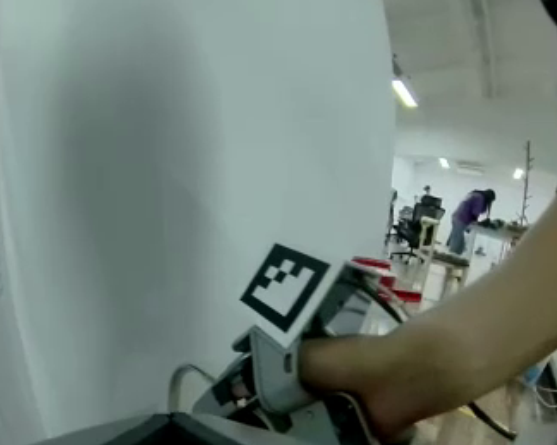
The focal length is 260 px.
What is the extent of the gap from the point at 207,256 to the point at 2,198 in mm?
291

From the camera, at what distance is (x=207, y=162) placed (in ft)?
1.25

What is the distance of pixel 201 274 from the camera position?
38.9cm

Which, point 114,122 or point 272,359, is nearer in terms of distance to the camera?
point 272,359

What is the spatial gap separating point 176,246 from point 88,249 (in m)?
0.13

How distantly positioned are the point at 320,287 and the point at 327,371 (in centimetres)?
5.2

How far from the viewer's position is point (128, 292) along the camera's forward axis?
29.3cm

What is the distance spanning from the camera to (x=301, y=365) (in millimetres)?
151

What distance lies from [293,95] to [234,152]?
199 mm

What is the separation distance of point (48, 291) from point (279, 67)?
53.0 cm

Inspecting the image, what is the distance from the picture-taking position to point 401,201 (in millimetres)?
5042

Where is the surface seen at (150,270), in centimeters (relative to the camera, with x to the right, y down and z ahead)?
(-17.0, 6.0, 31.8)

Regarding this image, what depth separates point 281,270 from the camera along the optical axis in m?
0.19

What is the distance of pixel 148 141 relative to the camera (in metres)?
0.31

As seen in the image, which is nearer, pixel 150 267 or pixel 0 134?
pixel 0 134

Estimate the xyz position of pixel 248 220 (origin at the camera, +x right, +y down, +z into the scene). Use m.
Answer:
(-0.050, -0.004, 0.457)

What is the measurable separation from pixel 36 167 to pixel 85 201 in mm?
68

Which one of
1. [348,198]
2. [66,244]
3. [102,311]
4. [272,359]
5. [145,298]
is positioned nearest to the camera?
[272,359]

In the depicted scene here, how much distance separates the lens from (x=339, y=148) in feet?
2.23

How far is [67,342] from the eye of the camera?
8.82 inches

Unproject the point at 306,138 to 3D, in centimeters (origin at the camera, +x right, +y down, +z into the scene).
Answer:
(6.1, -17.1, 57.1)

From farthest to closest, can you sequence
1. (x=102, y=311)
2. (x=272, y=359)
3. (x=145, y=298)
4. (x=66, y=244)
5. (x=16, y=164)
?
1. (x=145, y=298)
2. (x=102, y=311)
3. (x=66, y=244)
4. (x=16, y=164)
5. (x=272, y=359)

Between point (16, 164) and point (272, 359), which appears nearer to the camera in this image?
point (272, 359)
